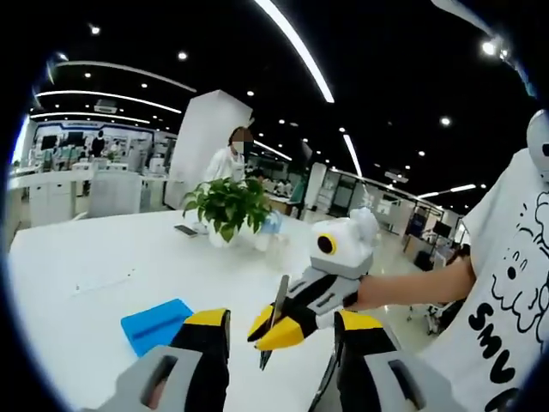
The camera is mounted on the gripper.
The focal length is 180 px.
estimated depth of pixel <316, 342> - 40.1 centimeters.
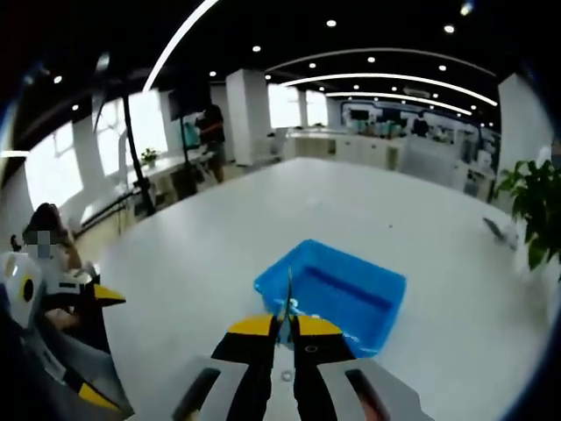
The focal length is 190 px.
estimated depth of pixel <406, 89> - 298.5 centimeters.
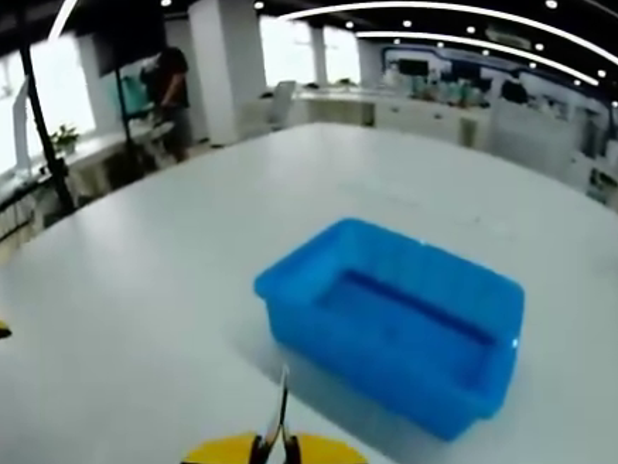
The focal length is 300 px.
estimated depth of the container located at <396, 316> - 23.0 centimeters.
